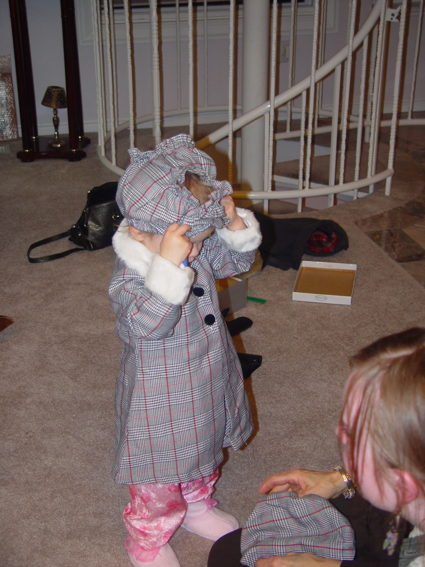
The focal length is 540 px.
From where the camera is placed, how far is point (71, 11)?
3.04 m

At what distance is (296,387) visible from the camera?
4.94ft

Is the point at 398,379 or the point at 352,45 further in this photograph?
the point at 352,45

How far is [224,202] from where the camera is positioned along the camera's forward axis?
1.01m

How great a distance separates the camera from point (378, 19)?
321 centimetres

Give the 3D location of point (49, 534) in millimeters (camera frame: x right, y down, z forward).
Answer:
(-340, 523, 1119)

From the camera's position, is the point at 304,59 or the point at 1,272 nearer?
the point at 1,272

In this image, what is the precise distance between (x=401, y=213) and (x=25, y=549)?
217cm

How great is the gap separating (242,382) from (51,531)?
1.66ft

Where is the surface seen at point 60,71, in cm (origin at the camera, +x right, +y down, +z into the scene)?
(-105, -147, 372)

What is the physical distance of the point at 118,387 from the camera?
107cm

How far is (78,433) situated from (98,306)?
602 mm

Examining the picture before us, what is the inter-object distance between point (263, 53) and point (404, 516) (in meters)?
2.31

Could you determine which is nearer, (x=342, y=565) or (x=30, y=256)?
(x=342, y=565)

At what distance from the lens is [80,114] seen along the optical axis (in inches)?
139

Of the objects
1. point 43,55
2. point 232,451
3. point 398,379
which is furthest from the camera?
point 43,55

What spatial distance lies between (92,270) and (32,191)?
1.02 meters

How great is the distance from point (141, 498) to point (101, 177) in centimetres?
232

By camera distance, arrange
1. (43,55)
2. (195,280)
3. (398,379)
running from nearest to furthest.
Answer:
1. (398,379)
2. (195,280)
3. (43,55)

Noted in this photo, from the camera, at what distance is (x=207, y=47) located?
3.82 meters

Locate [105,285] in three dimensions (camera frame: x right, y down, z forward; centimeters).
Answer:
(-40, 1, 202)

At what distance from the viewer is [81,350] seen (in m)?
1.66

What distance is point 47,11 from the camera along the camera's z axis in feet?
11.6
